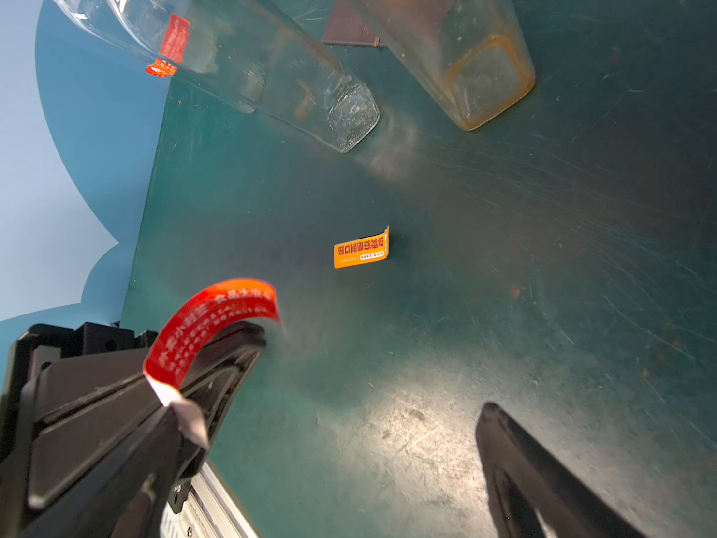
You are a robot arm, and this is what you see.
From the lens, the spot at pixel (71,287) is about 597 millimeters away.
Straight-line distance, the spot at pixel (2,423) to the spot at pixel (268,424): 262 millimeters.
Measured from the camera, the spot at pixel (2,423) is 108 millimeters away.
